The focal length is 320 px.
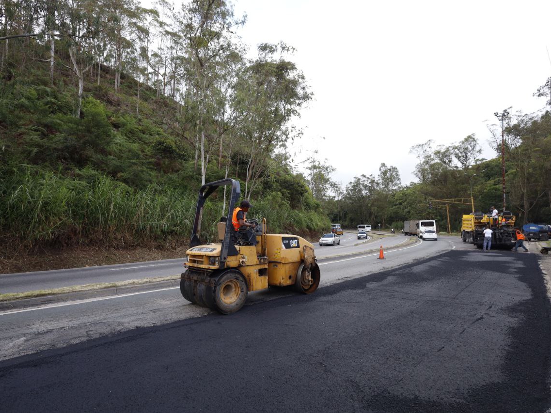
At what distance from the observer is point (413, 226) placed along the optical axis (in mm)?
53385

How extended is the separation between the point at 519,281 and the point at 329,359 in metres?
8.05

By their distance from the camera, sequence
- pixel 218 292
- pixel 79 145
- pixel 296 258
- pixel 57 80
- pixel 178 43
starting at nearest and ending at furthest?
pixel 218 292 → pixel 296 258 → pixel 79 145 → pixel 178 43 → pixel 57 80

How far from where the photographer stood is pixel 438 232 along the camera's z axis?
55.8 meters

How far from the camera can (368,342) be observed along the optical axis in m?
4.30

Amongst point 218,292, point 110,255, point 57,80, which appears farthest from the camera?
point 57,80

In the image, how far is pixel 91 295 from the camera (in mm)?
6520

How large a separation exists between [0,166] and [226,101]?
1124cm

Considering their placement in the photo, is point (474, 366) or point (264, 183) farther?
point (264, 183)

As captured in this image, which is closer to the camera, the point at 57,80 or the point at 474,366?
the point at 474,366

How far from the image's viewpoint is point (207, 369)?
3.42 m

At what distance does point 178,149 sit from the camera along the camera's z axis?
24.7 meters

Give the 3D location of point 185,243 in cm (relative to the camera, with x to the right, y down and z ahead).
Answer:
(-477, 194, 1681)

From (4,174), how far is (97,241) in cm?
416

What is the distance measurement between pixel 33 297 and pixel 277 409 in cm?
563

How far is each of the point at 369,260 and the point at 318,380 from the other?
11585 mm

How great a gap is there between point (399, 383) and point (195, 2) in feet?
63.3

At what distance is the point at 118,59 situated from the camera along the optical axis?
3866 centimetres

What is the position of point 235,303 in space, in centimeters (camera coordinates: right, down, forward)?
(-69, 169, 555)

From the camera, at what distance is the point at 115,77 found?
4659 cm

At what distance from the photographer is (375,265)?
12629 millimetres

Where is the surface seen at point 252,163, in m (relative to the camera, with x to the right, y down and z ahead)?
(-1.82, -3.38, 25.33)

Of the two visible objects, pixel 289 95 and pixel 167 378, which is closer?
pixel 167 378
